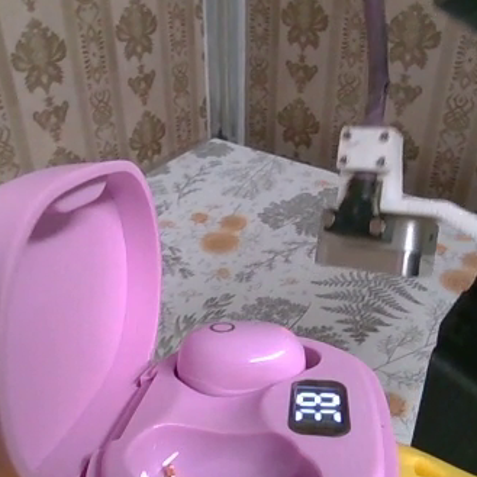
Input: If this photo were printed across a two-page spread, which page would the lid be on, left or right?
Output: Left.
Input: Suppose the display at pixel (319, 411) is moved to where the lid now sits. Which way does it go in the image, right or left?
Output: Left.
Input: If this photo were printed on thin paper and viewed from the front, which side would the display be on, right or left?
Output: Right.
